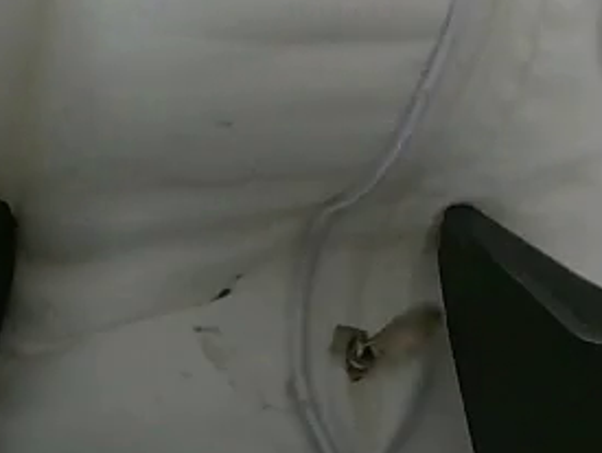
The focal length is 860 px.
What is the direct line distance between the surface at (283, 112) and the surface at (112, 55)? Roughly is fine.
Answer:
0.03 meters.
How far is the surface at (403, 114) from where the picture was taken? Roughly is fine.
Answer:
0.14 meters.
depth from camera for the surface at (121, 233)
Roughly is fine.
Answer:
0.15 meters.
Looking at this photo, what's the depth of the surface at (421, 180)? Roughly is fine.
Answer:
0.15 meters.
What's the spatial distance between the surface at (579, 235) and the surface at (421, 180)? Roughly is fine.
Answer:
0.03 meters.
